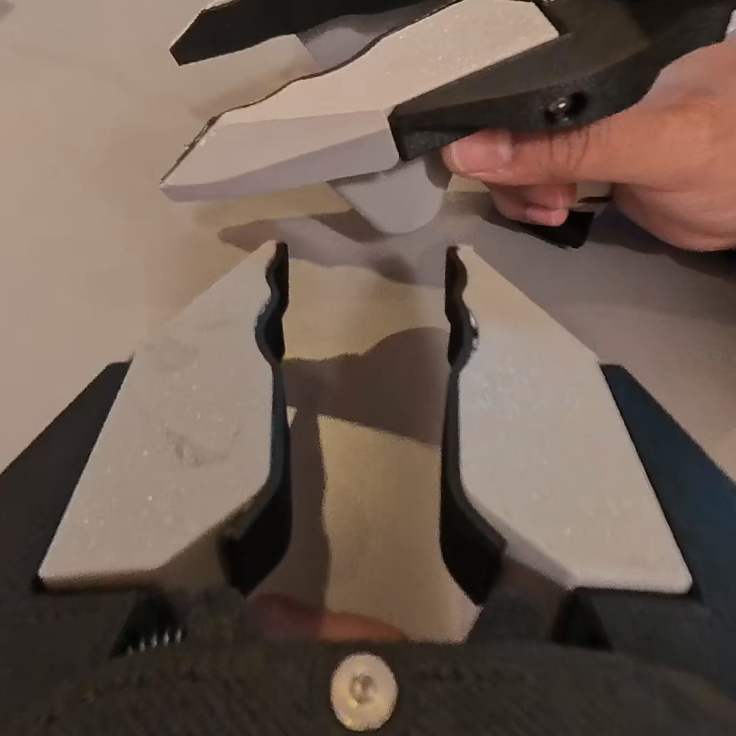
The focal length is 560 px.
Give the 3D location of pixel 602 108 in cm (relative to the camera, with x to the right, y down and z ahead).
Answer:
(5.1, -5.7, 11.6)

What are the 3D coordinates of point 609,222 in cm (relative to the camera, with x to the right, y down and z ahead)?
(10.2, -6.3, 23.1)

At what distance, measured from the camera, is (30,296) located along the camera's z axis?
0.650 feet

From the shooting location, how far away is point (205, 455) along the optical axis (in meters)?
0.079

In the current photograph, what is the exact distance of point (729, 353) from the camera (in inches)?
8.07

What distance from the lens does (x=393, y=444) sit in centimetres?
18.3

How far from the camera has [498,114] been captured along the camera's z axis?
11.5cm

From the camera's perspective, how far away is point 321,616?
0.161 m

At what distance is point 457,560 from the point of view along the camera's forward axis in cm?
8.0

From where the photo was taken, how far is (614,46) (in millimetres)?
108

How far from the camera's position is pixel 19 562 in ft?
0.221
